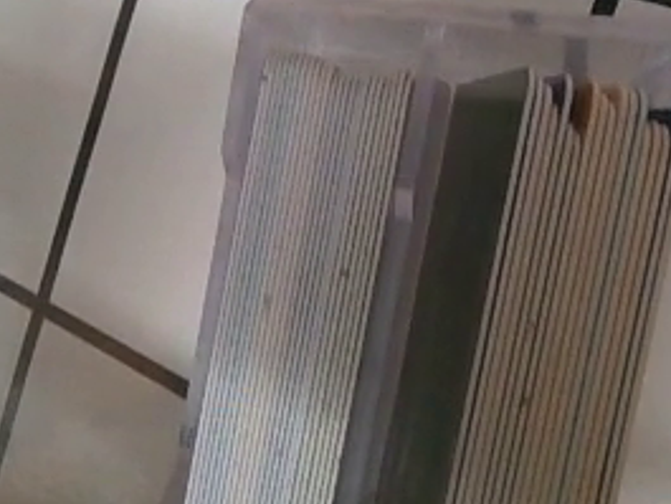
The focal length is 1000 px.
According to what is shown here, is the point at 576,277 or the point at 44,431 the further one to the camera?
the point at 44,431

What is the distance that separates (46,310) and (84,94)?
4.9cm

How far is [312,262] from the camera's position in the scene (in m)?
0.124

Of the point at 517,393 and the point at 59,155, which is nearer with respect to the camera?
the point at 517,393

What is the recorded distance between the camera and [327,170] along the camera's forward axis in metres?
0.122

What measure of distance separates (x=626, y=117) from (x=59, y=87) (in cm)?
15.5

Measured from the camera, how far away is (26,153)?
0.228 m

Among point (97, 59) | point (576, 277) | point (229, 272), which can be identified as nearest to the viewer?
point (576, 277)

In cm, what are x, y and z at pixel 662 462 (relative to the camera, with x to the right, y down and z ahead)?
(5.2, 3.3, 16.1)

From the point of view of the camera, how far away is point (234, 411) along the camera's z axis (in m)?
0.131

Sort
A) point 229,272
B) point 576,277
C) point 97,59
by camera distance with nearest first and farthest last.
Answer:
point 576,277 < point 229,272 < point 97,59

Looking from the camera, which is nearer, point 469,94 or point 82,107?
point 469,94

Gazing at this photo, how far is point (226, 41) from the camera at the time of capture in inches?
7.91

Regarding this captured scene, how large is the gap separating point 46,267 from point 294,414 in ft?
0.384

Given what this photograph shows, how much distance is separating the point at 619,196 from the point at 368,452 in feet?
0.144

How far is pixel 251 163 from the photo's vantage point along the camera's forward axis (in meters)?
0.129

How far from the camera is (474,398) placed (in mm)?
103

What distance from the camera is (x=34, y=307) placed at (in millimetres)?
227

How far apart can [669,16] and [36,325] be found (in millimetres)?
149

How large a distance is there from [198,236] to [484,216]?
10.9 centimetres

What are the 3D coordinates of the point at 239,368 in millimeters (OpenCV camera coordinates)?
(-12, 15, 131)

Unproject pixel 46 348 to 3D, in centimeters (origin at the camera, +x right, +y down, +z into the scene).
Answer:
(-6.5, 2.1, 22.6)

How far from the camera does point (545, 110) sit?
100 mm
